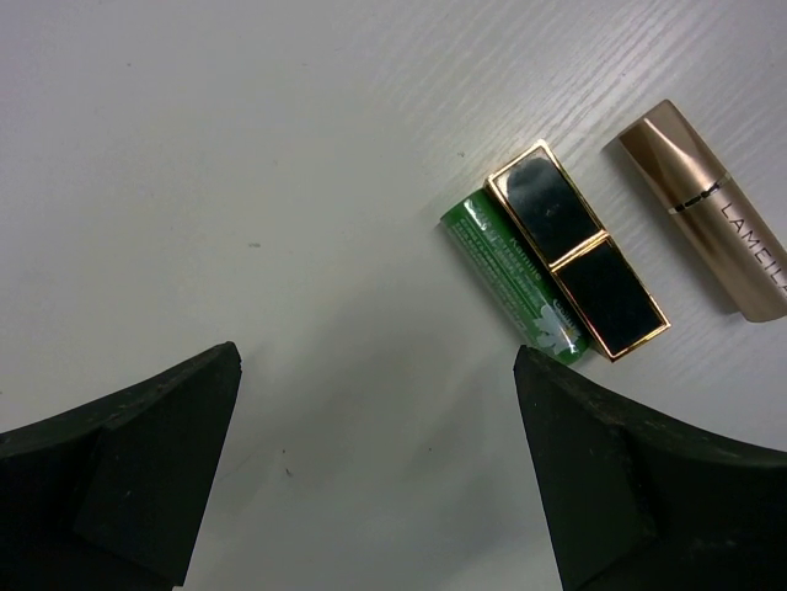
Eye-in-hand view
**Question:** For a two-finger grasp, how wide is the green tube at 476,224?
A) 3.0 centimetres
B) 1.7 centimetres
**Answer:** B

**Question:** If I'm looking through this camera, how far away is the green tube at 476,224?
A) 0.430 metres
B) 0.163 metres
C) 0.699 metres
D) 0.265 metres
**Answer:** B

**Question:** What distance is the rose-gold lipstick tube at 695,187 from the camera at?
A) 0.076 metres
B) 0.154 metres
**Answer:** B

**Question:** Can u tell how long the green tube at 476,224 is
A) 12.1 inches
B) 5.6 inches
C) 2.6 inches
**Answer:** C

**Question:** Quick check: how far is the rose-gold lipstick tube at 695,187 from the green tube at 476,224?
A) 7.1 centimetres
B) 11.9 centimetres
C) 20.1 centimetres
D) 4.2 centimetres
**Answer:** A

